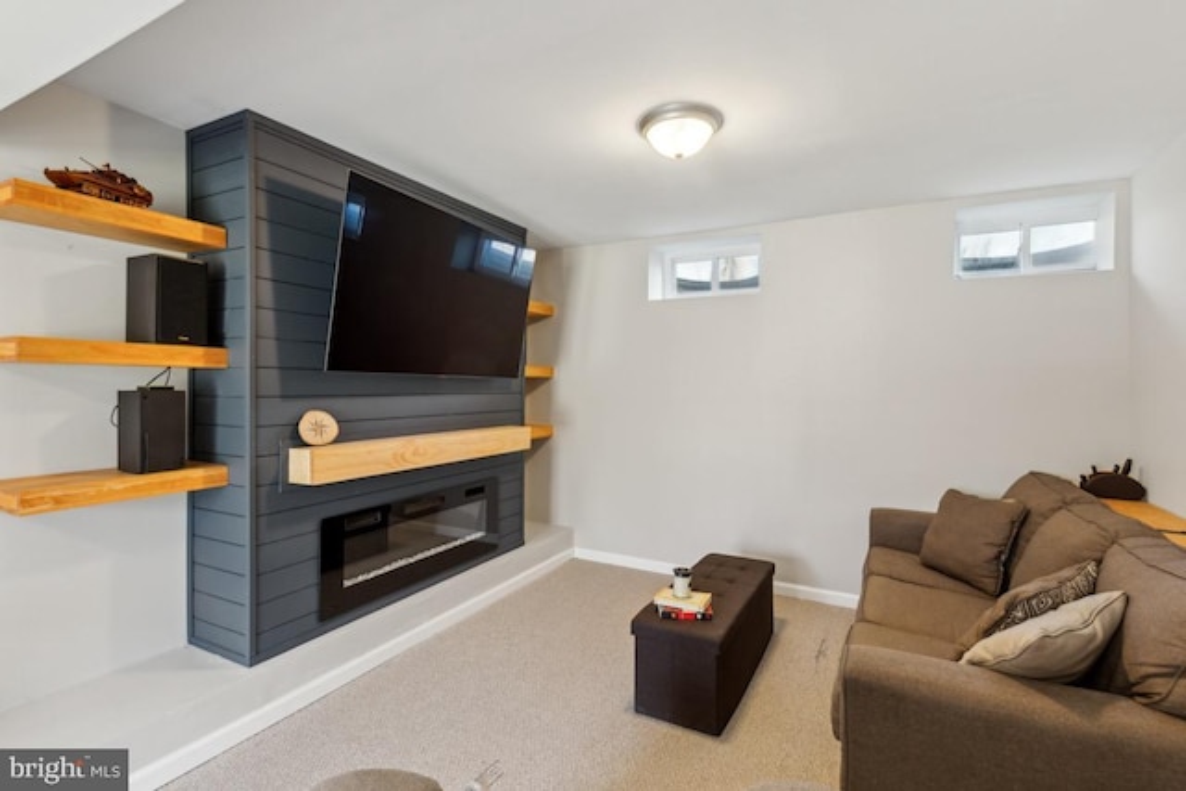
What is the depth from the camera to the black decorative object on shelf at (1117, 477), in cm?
280.9
